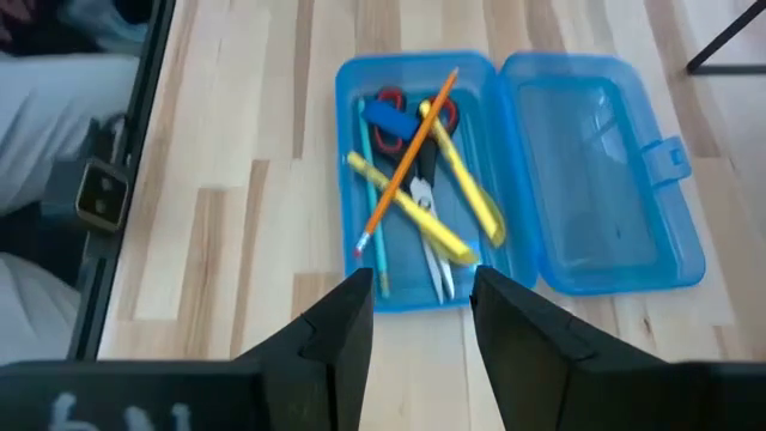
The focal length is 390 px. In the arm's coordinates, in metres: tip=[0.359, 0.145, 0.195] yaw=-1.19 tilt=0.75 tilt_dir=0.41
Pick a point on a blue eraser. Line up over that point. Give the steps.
Blue eraser: pixel (385, 117)
Where the gripper would land: (407, 343)
Error right in the picture ≈ -0.017 m
Error up in the picture ≈ 0.186 m
Picture right, in the arm's axes = (cos(yaw), sin(yaw)) = (cos(-1.19), sin(-1.19)) = (0.372, -0.928)
Picture up, in the arm's axes = (-sin(yaw), cos(yaw)) = (0.928, 0.372)
Move = error right * picture right + error up * picture up = -0.017 * (0.372, -0.928) + 0.186 * (0.928, 0.372) = (0.166, 0.085) m
Target = tip + move = (0.359, 0.145) + (0.166, 0.085) = (0.525, 0.230) m
Distance to move = sqrt(0.166^2 + 0.085^2) = 0.186 m
Lined up before the move (within 0.02 m)? 0.186 >= 0.02, so no
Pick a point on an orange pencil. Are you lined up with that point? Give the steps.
Orange pencil: pixel (409, 152)
Where the gripper would land: (407, 343)
Error right in the picture ≈ 0.004 m
Error up in the picture ≈ 0.152 m
Picture right, in the arm's axes = (cos(yaw), sin(yaw)) = (cos(-1.19), sin(-1.19)) = (0.372, -0.928)
Picture up, in the arm's axes = (-sin(yaw), cos(yaw)) = (0.928, 0.372)
Move = error right * picture right + error up * picture up = 0.004 * (0.372, -0.928) + 0.152 * (0.928, 0.372) = (0.143, 0.053) m
Target = tip + move = (0.359, 0.145) + (0.143, 0.053) = (0.502, 0.198) m
Distance to move = sqrt(0.143^2 + 0.053^2) = 0.153 m
Lined up (within 0.02 m)? 0.153 >= 0.02, so no
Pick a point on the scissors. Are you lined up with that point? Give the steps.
Scissors: pixel (412, 180)
Where the gripper would land: (407, 343)
Error right in the picture ≈ 0.006 m
Error up in the picture ≈ 0.130 m
Picture right, in the arm's axes = (cos(yaw), sin(yaw)) = (cos(-1.19), sin(-1.19)) = (0.372, -0.928)
Picture up, in the arm's axes = (-sin(yaw), cos(yaw)) = (0.928, 0.372)
Move = error right * picture right + error up * picture up = 0.006 * (0.372, -0.928) + 0.130 * (0.928, 0.372) = (0.123, 0.043) m
Target = tip + move = (0.359, 0.145) + (0.123, 0.043) = (0.482, 0.188) m
Distance to move = sqrt(0.123^2 + 0.043^2) = 0.130 m
Lined up (within 0.02 m)? 0.130 >= 0.02, so no
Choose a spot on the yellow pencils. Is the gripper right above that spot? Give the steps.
Yellow pencils: pixel (474, 190)
Where the gripper would land: (407, 343)
Error right in the picture ≈ 0.056 m
Error up in the picture ≈ 0.120 m
Picture right, in the arm's axes = (cos(yaw), sin(yaw)) = (cos(-1.19), sin(-1.19)) = (0.372, -0.928)
Picture up, in the arm's axes = (-sin(yaw), cos(yaw)) = (0.928, 0.372)
Move = error right * picture right + error up * picture up = 0.056 * (0.372, -0.928) + 0.120 * (0.928, 0.372) = (0.132, -0.007) m
Target = tip + move = (0.359, 0.145) + (0.132, -0.007) = (0.491, 0.138) m
Distance to move = sqrt(0.132^2 + (-0.007)^2) = 0.132 m
Lined up (within 0.02 m)? 0.132 >= 0.02, so no
